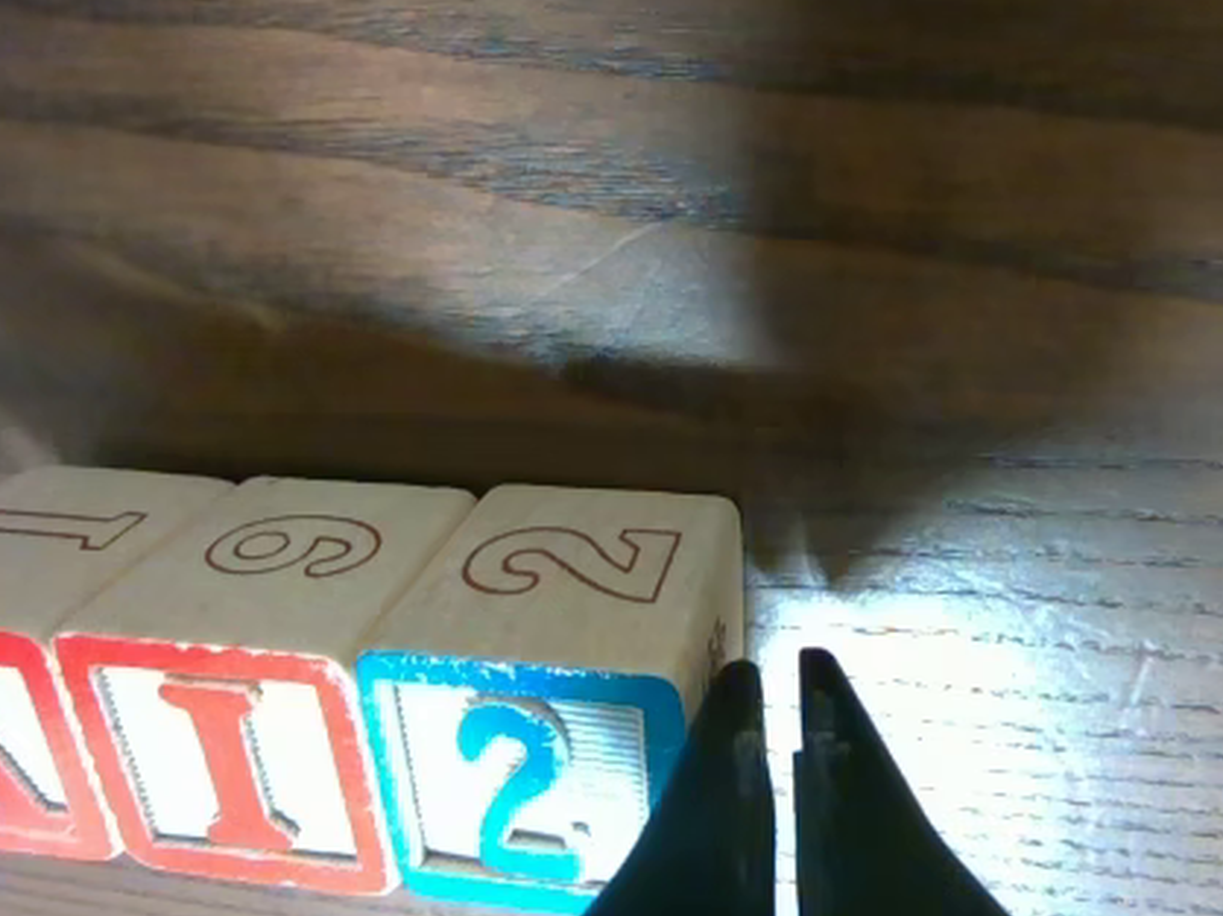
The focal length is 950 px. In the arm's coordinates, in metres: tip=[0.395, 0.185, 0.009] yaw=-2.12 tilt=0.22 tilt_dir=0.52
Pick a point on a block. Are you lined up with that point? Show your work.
Block: at (557, 639)
Going straight down, the gripper lands at: (771, 642)
Gap right in the picture ≈ -0.014 m
Gap up in the picture ≈ 0.016 m
Picture right, in the arm's axes = (cos(yaw), sin(yaw)) = (cos(-2.12), sin(-2.12)) = (-0.522, -0.853)
Picture up, in the arm's axes = (-sin(yaw), cos(yaw)) = (0.853, -0.522)
Move = gap right * picture right + gap up * picture up = -0.014 * (-0.522, -0.853) + 0.016 * (0.853, -0.522) = (0.021, 0.004) m
Goal = tip + move = (0.395, 0.185) + (0.021, 0.004) = (0.416, 0.189) m
Length of the move = sqrt(0.021^2 + 0.004^2) = 0.021 m
Lined up (within 0.02 m)? 0.021 >= 0.02, so no
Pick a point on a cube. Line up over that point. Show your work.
Cube: at (212, 651)
Going straight down, the gripper lands at: (771, 642)
Gap right in the picture ≈ -0.045 m
Gap up in the picture ≈ 0.014 m
Picture right, in the arm's axes = (cos(yaw), sin(yaw)) = (cos(-2.12), sin(-2.12)) = (-0.522, -0.853)
Picture up, in the arm's axes = (-sin(yaw), cos(yaw)) = (0.853, -0.522)
Move = gap right * picture right + gap up * picture up = -0.045 * (-0.522, -0.853) + 0.014 * (0.853, -0.522) = (0.035, 0.031) m
Goal = tip + move = (0.395, 0.185) + (0.035, 0.031) = (0.430, 0.216) m
Length of the move = sqrt(0.035^2 + 0.031^2) = 0.047 m
Already lined up (within 0.02 m)? 0.047 >= 0.02, so no
